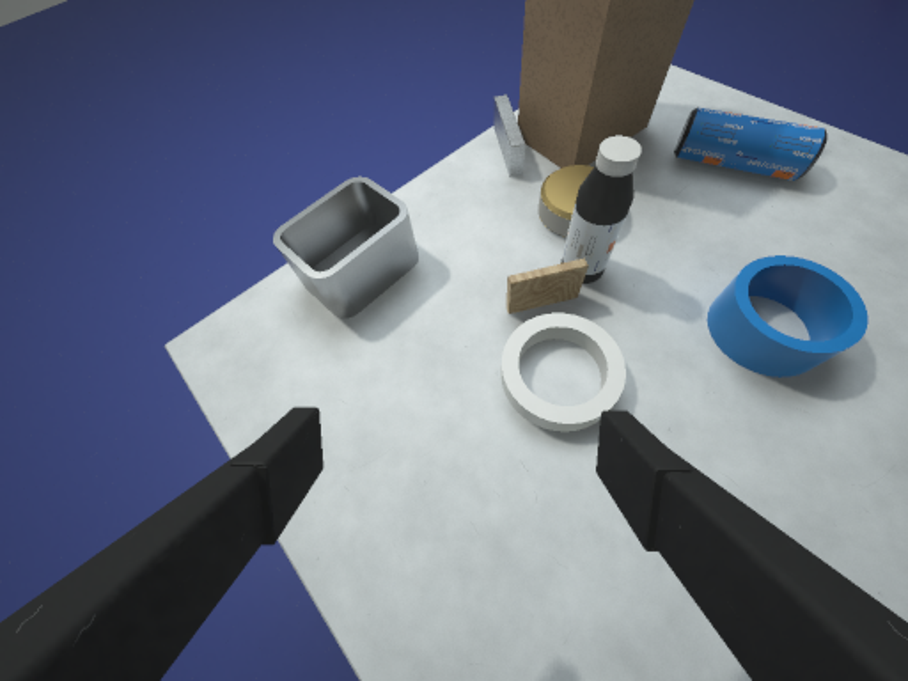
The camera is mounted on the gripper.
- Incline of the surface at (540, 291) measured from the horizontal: 90°
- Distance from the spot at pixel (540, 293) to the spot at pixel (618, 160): 13cm
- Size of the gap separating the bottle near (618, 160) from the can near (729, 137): 17cm
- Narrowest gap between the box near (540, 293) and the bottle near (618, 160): 1cm
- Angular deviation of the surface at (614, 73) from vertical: 0°
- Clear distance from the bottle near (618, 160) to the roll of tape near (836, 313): 10cm
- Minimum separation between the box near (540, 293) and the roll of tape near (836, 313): 12cm
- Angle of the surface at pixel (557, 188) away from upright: 90°
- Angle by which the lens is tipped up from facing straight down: 29°
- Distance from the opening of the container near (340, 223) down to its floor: 6cm
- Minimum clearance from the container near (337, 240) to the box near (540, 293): 11cm
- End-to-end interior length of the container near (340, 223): 10cm
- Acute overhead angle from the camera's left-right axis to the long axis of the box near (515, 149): 82°
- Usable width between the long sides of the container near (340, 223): 8cm
